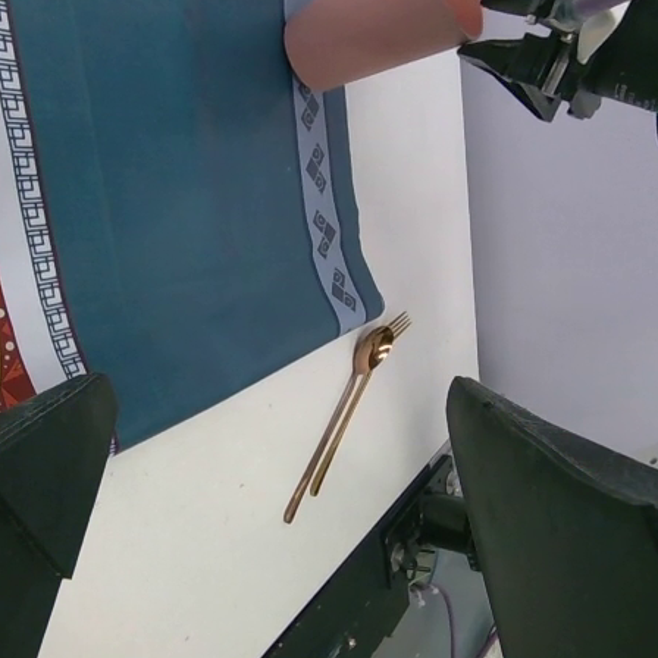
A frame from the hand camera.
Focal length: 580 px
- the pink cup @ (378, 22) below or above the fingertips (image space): above
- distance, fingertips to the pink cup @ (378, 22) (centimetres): 31.9
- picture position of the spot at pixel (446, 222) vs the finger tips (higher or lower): higher
